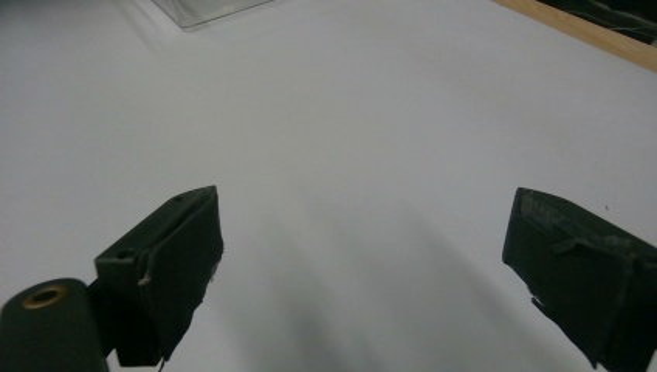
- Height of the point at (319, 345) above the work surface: 0.0 inches.
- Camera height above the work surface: 6.9 inches.
